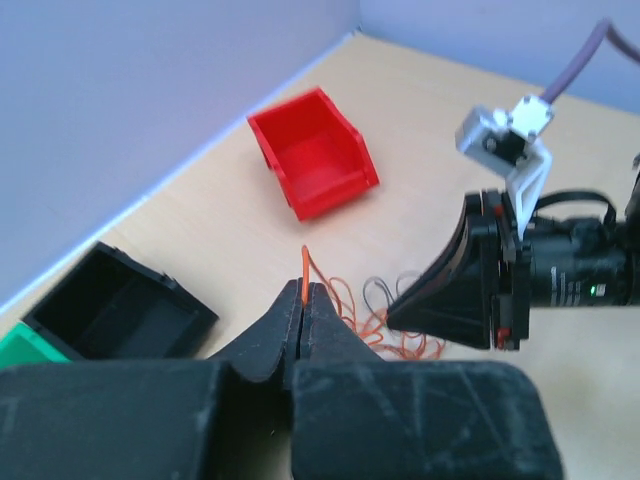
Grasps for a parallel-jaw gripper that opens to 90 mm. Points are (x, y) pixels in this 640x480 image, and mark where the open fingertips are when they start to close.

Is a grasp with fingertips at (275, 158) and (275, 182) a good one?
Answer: No

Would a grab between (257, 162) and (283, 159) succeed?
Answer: Yes

